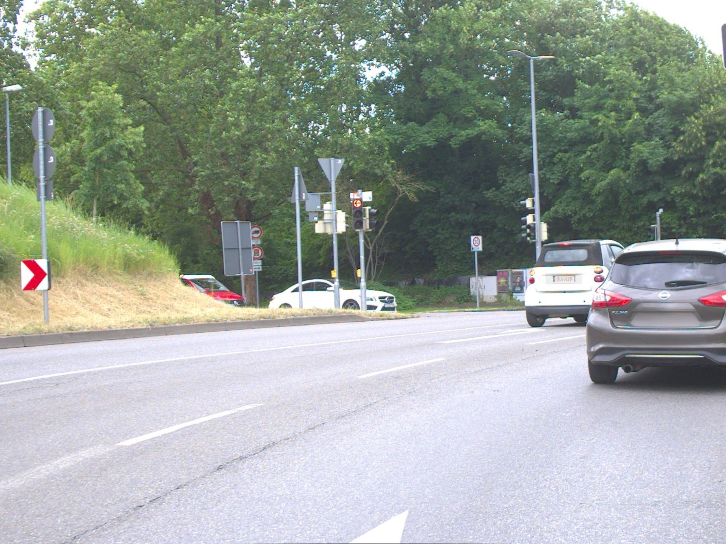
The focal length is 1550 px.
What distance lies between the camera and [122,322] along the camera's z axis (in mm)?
27603

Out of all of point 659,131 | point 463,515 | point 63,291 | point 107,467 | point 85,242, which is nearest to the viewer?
point 463,515

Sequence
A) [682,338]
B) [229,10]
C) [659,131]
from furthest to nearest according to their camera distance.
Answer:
[229,10] → [659,131] → [682,338]

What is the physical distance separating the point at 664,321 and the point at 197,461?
5.97 m

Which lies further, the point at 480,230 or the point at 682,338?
the point at 480,230

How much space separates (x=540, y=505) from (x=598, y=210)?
5367cm

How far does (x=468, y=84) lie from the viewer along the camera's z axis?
64266mm

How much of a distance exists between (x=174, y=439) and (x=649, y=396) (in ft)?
18.0

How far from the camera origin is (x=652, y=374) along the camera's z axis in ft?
51.5

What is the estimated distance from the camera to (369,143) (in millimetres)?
61745

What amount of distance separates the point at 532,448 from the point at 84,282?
20383 millimetres

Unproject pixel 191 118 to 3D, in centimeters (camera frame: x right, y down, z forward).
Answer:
(-730, -649, 6622)

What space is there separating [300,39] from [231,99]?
369cm

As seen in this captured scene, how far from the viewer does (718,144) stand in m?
58.1

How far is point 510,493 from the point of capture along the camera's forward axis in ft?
31.7

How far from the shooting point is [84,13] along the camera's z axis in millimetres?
64374

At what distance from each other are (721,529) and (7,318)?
20311 mm

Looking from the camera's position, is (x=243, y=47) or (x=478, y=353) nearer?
(x=478, y=353)

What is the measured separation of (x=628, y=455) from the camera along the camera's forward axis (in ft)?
37.5

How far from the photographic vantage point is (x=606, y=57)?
63637 mm

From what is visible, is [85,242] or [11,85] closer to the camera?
[85,242]

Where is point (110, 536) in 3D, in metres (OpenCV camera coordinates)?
(-1.31, 1.37, 8.11)

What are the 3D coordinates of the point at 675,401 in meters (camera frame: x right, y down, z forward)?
(3.03, 1.25, 15.05)
